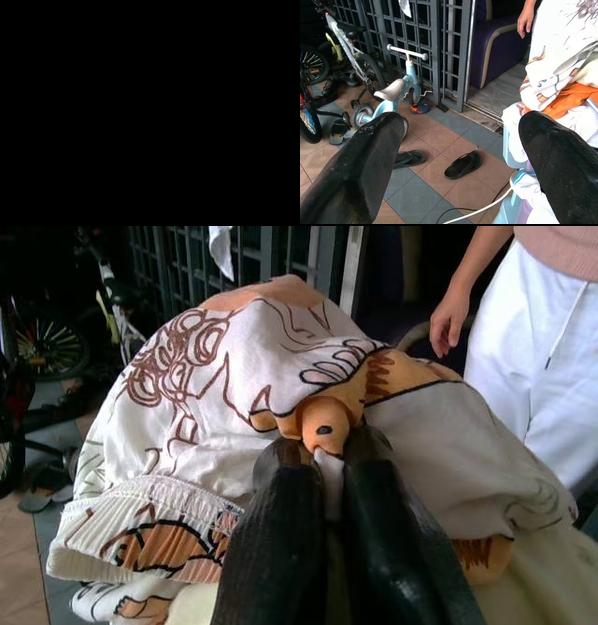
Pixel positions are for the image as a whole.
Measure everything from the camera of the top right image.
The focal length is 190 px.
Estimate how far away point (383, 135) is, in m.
0.075
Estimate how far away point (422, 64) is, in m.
1.342
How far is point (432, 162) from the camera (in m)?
1.035
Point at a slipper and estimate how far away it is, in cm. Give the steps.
Pixel: (463, 164)
Edges: (444, 175), (482, 156)
Apparent size = √((482 − 444)² + (175 − 156)²) = 42 px
Real size ≈ 23.1 cm
Depth = focal length × real size / apparent size = 190 × 23.1 / 42 = 104.5 cm
